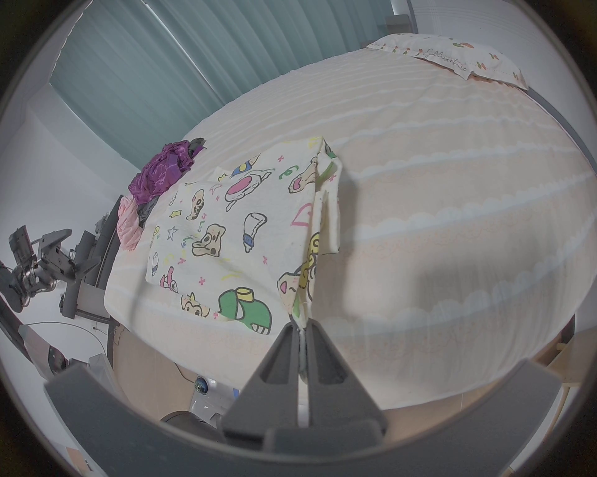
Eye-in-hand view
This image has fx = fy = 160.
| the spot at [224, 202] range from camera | 0.157 meters |
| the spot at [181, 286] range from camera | 0.127 meters |
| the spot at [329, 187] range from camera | 0.113 meters |
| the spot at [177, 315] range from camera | 0.183 meters |
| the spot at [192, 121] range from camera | 1.216 meters |
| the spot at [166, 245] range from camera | 0.164 meters |
